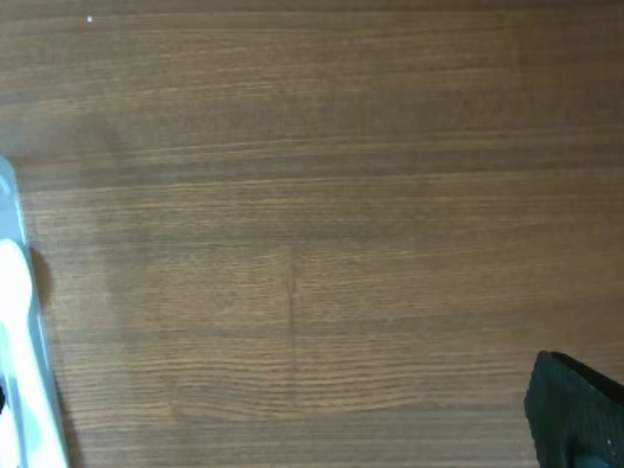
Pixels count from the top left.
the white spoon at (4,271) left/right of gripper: left
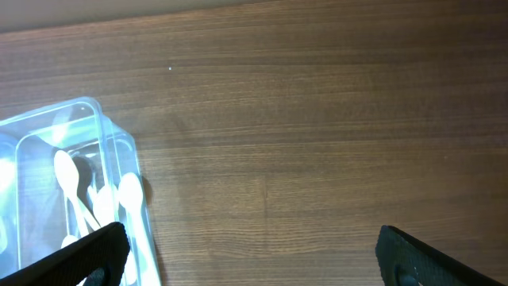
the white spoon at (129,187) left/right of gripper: left
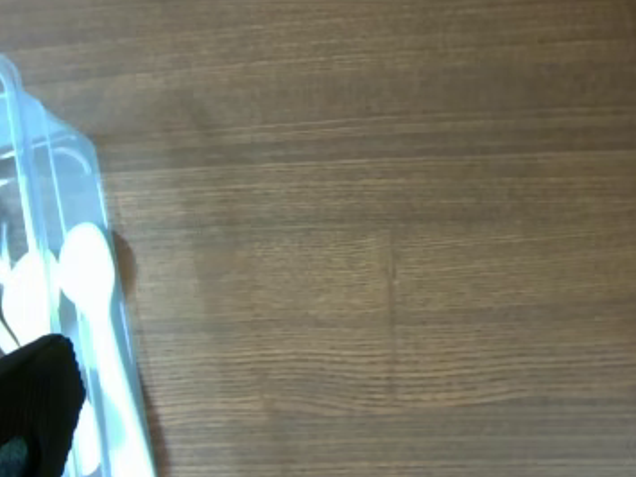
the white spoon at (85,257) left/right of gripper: left
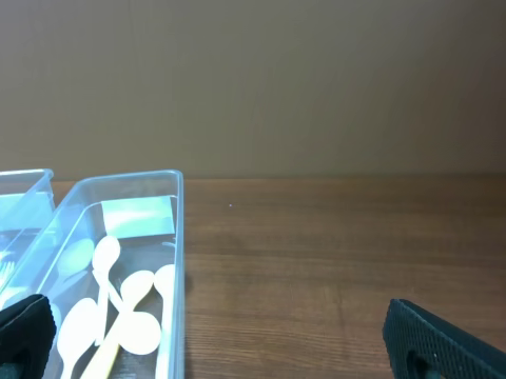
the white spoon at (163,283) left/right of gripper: left
